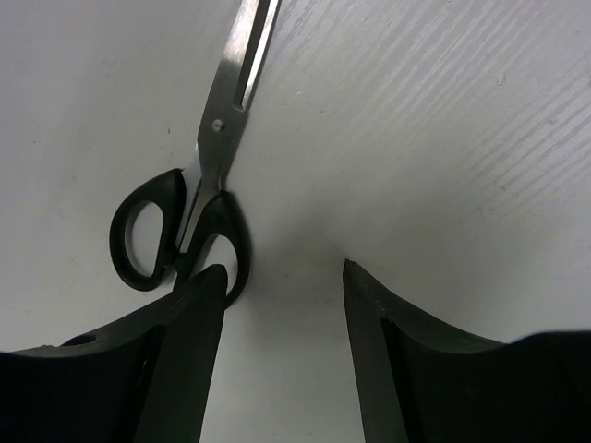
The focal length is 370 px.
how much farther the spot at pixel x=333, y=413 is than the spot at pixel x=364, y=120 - 6 cm.
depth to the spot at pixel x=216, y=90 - 13 cm.
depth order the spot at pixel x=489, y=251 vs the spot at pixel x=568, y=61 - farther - The spot at pixel x=489, y=251.
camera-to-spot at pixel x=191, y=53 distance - 13 cm.
